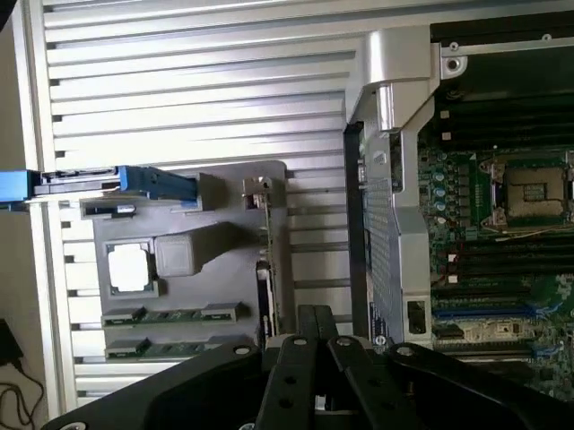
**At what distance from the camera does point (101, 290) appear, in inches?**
around 15.4 inches

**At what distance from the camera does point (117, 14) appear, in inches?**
around 15.1 inches

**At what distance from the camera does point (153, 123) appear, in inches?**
around 15.1 inches

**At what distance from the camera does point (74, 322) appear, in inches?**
around 15.9 inches

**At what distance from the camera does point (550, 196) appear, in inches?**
around 13.4 inches

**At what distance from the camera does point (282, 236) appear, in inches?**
around 14.9 inches

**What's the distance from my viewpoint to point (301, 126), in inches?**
around 14.6 inches

